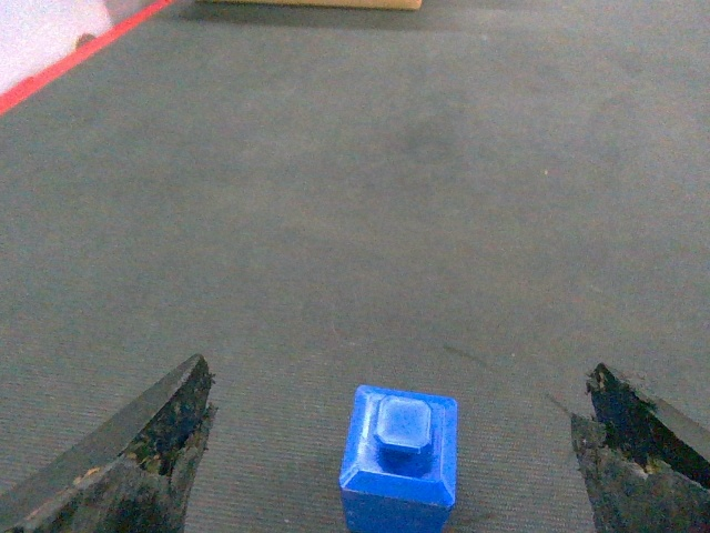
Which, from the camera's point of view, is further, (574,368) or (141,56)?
(141,56)

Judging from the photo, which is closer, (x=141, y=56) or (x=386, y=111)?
(x=386, y=111)

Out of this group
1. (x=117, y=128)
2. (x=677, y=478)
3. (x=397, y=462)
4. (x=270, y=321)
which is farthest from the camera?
(x=117, y=128)

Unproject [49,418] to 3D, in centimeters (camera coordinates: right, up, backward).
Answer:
(-19.1, -8.5, -27.1)

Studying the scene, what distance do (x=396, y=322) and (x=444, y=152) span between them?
0.24 m

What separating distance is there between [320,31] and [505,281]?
62.8 cm

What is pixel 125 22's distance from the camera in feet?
2.66

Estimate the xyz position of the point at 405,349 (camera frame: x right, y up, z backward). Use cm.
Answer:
(2.7, -4.8, -30.2)

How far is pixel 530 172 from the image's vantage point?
458 mm

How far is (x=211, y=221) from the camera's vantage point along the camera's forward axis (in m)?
0.40

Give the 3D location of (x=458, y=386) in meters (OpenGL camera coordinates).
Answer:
(0.059, -0.068, -0.282)

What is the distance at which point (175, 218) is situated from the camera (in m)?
0.41

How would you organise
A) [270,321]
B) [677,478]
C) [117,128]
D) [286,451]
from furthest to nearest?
1. [117,128]
2. [270,321]
3. [286,451]
4. [677,478]

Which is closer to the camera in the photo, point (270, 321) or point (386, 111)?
point (270, 321)

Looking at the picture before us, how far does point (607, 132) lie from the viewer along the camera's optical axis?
1.701ft

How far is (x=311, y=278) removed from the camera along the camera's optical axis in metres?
0.35

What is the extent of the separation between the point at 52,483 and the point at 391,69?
67.9cm

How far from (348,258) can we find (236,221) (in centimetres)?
11.3

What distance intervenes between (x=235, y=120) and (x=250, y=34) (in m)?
0.31

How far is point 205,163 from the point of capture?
0.47 m

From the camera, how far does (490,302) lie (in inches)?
13.06

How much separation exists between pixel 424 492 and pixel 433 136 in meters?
0.42

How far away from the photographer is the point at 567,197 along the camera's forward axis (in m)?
0.43
